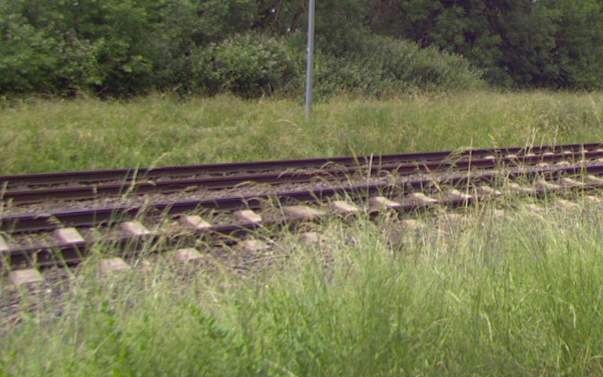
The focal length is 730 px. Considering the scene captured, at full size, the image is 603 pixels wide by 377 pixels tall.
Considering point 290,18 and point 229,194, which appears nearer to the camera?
point 229,194

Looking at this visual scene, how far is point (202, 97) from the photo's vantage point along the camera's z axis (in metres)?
24.9

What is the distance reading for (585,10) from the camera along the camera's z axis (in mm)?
44557

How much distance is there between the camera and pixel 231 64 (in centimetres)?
2448

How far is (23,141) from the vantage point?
49.6 feet

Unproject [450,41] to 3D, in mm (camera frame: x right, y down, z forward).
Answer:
(7981, -7580, 38333)

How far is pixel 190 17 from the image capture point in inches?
1038

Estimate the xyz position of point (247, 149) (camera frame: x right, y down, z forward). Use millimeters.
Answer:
(-1151, -848, 16719)

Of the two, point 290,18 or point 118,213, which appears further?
point 290,18

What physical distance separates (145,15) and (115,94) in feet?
10.5

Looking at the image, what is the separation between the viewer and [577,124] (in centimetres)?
2262

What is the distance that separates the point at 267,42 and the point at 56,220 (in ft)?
61.6

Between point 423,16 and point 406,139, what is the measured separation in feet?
69.3

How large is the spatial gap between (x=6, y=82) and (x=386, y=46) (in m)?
16.4

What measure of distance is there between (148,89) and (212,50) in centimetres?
248

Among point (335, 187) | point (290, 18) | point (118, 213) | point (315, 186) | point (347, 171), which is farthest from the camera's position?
point (290, 18)

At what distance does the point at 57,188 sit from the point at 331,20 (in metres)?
22.9

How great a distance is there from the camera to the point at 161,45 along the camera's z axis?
25.0m

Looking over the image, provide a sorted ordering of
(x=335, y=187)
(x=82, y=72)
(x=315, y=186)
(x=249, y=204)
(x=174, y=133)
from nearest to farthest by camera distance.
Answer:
(x=249, y=204), (x=335, y=187), (x=315, y=186), (x=174, y=133), (x=82, y=72)

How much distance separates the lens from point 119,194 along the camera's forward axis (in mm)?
10223

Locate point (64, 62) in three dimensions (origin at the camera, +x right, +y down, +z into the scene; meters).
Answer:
(-6.74, -3.57, 22.47)

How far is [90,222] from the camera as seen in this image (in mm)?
8216

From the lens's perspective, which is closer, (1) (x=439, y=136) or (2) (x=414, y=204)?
(2) (x=414, y=204)
